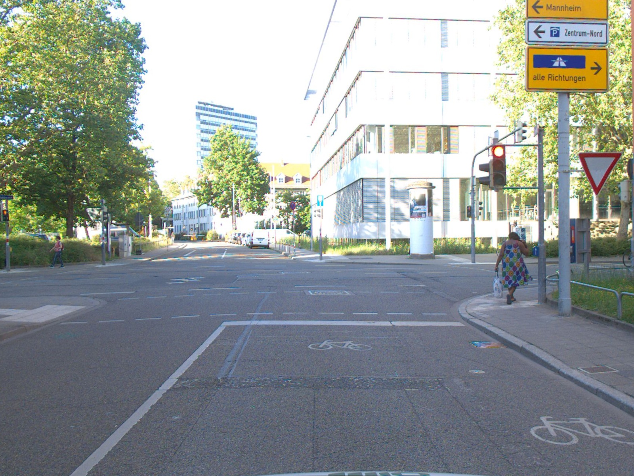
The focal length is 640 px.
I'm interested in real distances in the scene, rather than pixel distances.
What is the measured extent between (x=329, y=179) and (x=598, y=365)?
213ft

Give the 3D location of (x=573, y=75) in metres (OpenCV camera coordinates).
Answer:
(4.48, -2.69, 10.97)

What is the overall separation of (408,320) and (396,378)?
4.68 m

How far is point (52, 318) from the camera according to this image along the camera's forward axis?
1328cm

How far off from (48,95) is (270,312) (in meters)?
22.1

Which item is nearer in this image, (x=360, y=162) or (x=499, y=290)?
(x=499, y=290)

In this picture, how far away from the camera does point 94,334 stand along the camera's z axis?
10.8m

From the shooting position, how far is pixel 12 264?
33.4 m

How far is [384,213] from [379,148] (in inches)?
272

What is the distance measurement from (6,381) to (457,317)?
7886 mm

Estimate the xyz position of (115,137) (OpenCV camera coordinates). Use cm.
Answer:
(-1128, -536, 3642)

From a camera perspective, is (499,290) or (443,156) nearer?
(499,290)

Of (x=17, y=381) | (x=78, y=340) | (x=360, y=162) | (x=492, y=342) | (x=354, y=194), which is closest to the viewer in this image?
(x=17, y=381)

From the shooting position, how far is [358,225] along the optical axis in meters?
48.5

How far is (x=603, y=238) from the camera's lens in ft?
118

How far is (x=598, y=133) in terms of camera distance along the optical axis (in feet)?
131

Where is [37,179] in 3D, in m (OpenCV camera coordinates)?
(-19.00, -3.77, 44.38)

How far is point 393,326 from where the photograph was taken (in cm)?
1087

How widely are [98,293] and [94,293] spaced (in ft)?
0.42

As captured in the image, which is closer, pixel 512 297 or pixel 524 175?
pixel 512 297

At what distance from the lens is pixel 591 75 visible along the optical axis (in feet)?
36.0

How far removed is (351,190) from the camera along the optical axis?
174 feet

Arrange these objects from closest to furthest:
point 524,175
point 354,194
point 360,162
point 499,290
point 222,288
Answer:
point 499,290 → point 222,288 → point 524,175 → point 360,162 → point 354,194
